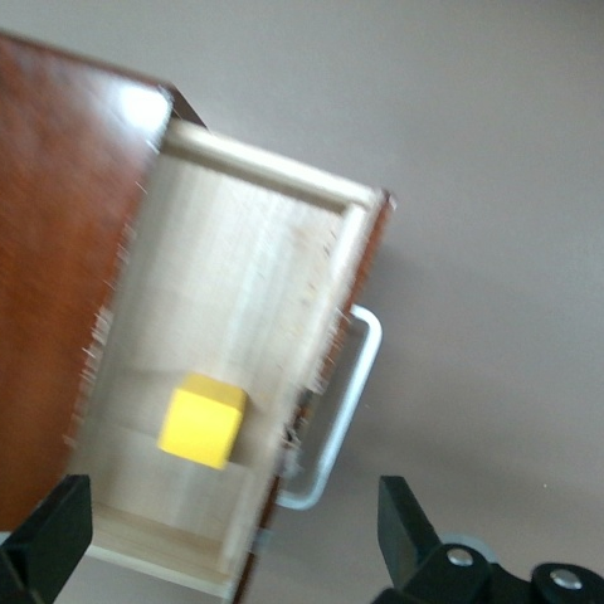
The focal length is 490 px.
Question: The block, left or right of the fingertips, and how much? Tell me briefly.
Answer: For the block: 36 mm to the left.

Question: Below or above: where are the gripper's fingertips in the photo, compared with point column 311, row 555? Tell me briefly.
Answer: The gripper's fingertips appear above point column 311, row 555 in the photo.

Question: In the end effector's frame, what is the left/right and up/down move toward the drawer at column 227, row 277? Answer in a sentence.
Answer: The gripper should go 22 mm to the left and 66 mm up.

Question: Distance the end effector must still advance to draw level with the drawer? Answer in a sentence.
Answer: It's 229 mm.

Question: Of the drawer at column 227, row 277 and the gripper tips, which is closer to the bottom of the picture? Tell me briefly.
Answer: The gripper tips are closer to the bottom edge than the drawer at column 227, row 277.

